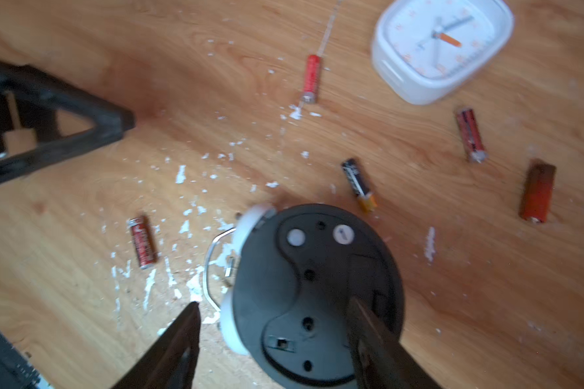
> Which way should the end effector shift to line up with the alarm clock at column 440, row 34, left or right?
Right.
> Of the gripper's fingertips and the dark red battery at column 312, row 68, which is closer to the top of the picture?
The dark red battery at column 312, row 68.
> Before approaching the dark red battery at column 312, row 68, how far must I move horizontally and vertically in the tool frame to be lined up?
3.7 centimeters to the right, 8.7 centimeters up.
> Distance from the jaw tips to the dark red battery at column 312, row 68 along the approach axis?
19.9 centimeters.
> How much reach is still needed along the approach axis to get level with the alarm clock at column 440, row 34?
17.3 centimeters.
